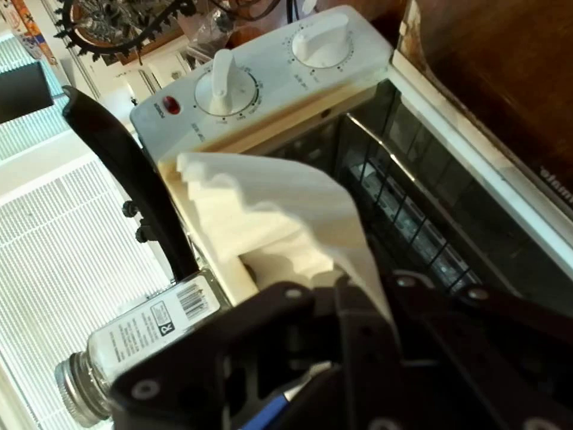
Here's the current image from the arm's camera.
Prompt: depth of the spot at pixel (489, 200)
Response: 1.0 feet

Prompt: how much deeper in the frame is the spot at pixel (92, 307) than the spot at pixel (530, 178)
Response: 6.1 feet

Prompt: Which is nearest the camera out of the spot at pixel (166, 73) and the spot at pixel (545, 319)?
Response: the spot at pixel (545, 319)

Prompt: What's the spatial distance between the spot at pixel (49, 129) and the spot at pixel (545, 319)?
Response: 8.1 feet

Prompt: In this picture, how far from the camera is the spot at pixel (73, 70)?
Response: 6.3 feet

Prompt: What depth would a depth sensor at the camera report for the spot at pixel (49, 129)?
Response: 7.2 feet

